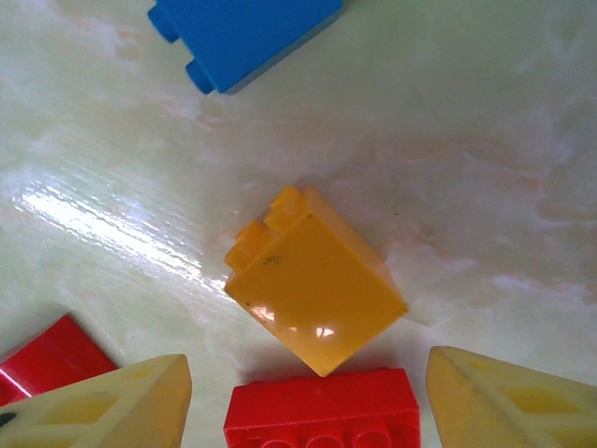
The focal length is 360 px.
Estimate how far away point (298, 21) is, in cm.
9.0
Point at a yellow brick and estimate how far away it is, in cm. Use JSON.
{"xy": [317, 285], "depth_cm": 9.3}
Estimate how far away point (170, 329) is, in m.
0.134
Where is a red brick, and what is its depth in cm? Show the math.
Position in the image: (322, 411)
Endpoints: (229, 407), (418, 407)
Apparent size = 418 − 229 = 189 px
Actual size ≈ 6.4 cm
Distance from the camera = focal length × actual size / apparent size = 360 × 6.4 / 189 = 12.2 cm
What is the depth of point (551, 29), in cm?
10.3
